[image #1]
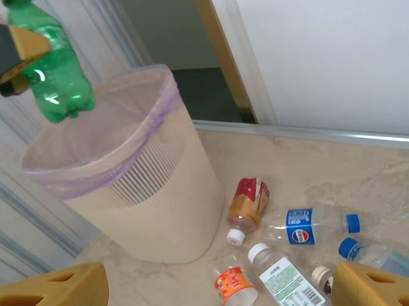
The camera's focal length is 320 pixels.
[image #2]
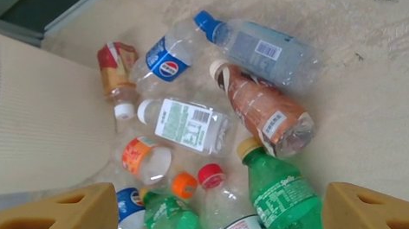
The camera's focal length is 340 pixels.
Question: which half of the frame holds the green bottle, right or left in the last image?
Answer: Right

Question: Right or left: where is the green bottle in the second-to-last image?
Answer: Left

